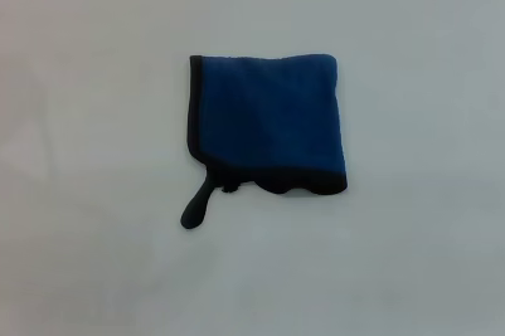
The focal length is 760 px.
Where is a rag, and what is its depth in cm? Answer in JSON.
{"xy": [265, 121], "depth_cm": 56.3}
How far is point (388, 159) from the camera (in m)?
0.559
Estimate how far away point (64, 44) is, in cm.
60.3
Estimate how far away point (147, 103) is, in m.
0.577
